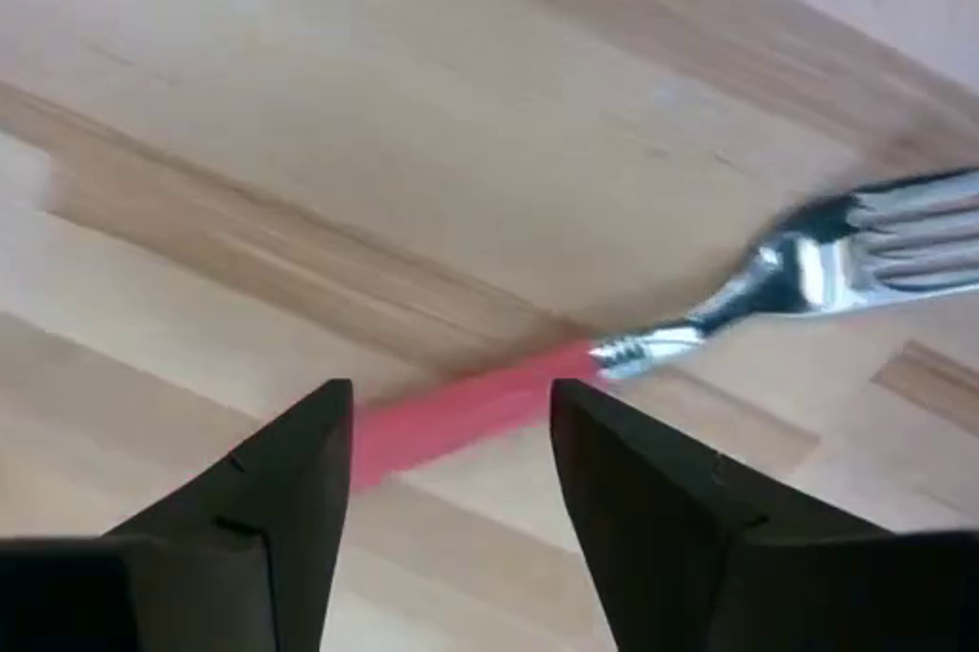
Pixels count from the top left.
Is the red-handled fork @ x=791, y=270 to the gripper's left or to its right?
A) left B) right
B)

